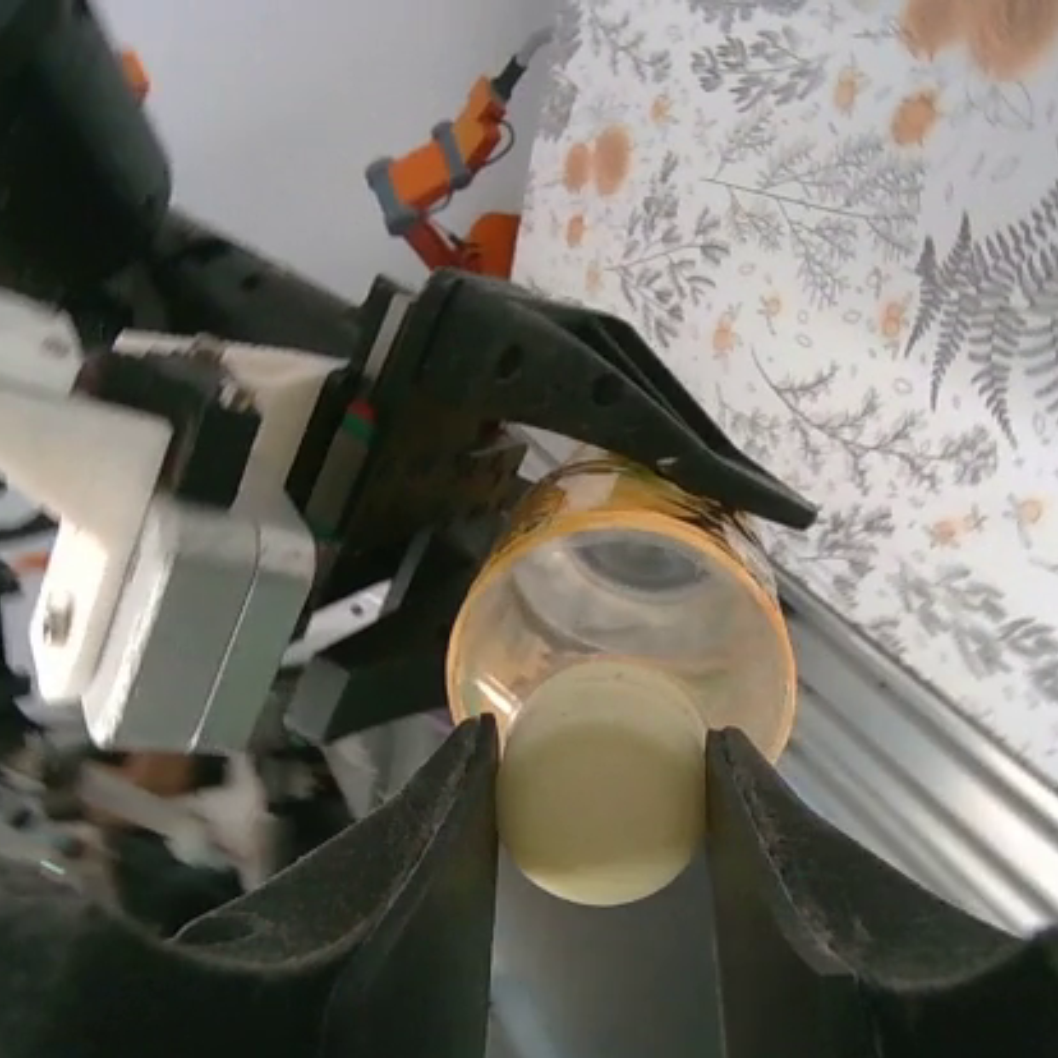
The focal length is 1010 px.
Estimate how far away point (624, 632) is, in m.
0.185
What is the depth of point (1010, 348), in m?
0.390
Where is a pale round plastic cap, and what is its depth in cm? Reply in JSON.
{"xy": [599, 793], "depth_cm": 13.4}
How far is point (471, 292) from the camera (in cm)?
18.4
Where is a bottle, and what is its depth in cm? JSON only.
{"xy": [622, 632], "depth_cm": 18.5}
